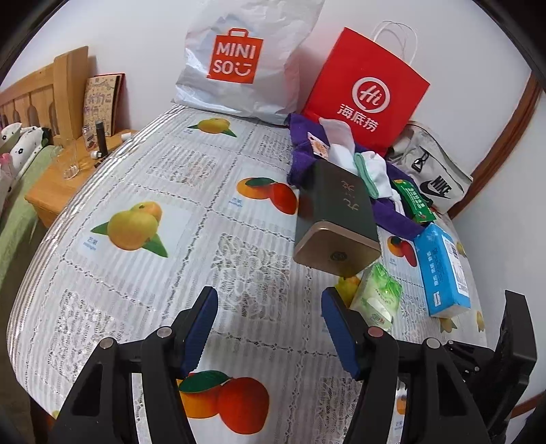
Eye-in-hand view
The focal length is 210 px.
Weighing the spot at [206, 96] against the spot at [180, 302] for camera distance, the nearer is the spot at [180, 302].
Between the spot at [230, 234] and the spot at [326, 81], the object deeper in the scene is the spot at [326, 81].
From where the picture was taken, the spot at [100, 243] is about 15.6 cm away.
From where the picture was taken, the spot at [322, 102] is about 37.4 cm away.
The spot at [425, 140] is at a depth of 39.0 cm.
